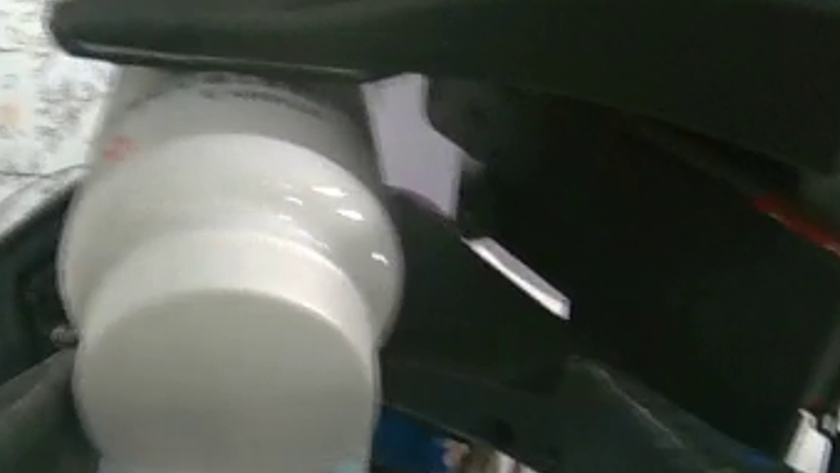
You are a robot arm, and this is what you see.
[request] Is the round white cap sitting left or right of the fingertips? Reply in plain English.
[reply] For alignment with the round white cap, the direction of travel is left.
